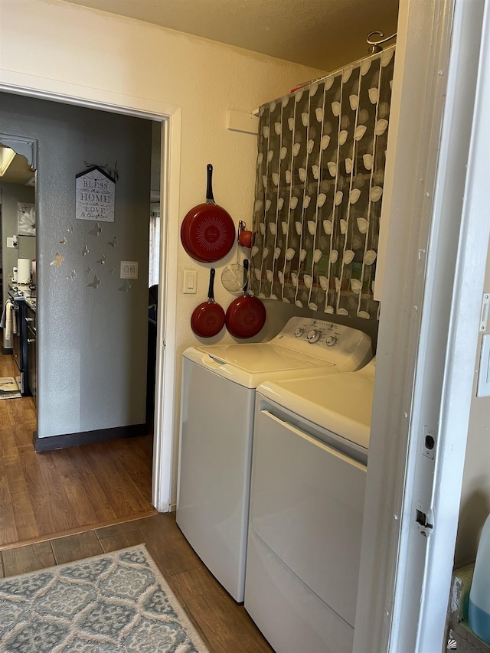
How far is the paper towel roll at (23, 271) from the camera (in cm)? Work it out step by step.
Edges: (24, 258), (23, 284)
True span: about 32.7 cm
Apparent span = sqrt((24 - 23)^2 + (284 - 258)^2) = 26 px
Focal length: about 480 px
Distance from the camera = focal length * true span / apparent span = 480 * 32.7 / 26 = 603.7 cm
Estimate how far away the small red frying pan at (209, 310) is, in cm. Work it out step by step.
Edges: (215, 270), (191, 328)
True span: about 32.0 cm
Apparent span = sqrt((215 - 191)^2 + (328 - 270)^2) = 63 px
Distance from the camera = focal length * true span / apparent span = 480 * 32.0 / 63 = 243.8 cm
